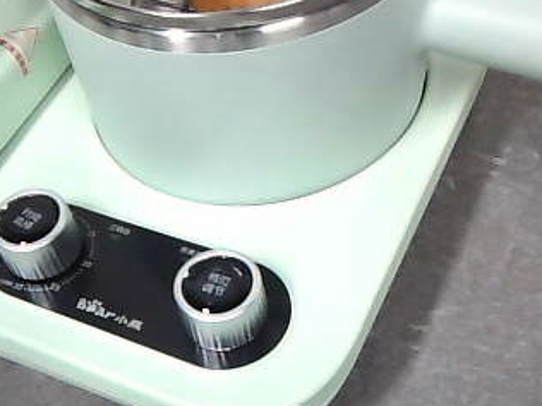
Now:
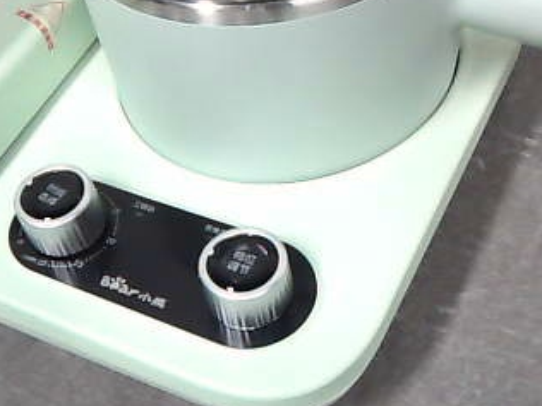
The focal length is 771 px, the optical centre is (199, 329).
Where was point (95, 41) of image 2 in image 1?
[68, 68]
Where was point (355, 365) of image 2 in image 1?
[330, 384]
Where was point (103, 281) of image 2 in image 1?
[80, 304]
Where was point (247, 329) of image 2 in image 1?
[223, 350]
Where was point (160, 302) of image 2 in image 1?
[136, 324]
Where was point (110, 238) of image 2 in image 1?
[86, 261]
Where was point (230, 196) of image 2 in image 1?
[204, 218]
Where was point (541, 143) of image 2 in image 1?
[508, 162]
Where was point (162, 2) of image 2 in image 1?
[133, 30]
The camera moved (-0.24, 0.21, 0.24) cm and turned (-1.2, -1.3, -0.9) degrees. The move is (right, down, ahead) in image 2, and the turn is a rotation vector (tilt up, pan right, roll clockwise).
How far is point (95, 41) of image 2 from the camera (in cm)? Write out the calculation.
In image 1: (68, 68)
Lens distortion: small
With the camera's turn undone = (68, 68) rotated by (1.2, 1.3, 0.9) degrees = (89, 49)
Parallax in y = 49 - 41 = 8 px, too small to triangulate
Estimated depth ≈ 38.3 cm
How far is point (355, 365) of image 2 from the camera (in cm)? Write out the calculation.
In image 1: (330, 384)
Lens distortion: small
With the camera's turn undone = (330, 384) rotated by (1.2, 1.3, 0.9) degrees = (347, 370)
Parallax in x = 347 - 355 = -8 px, too small to triangulate
Estimated depth ≈ 27.9 cm
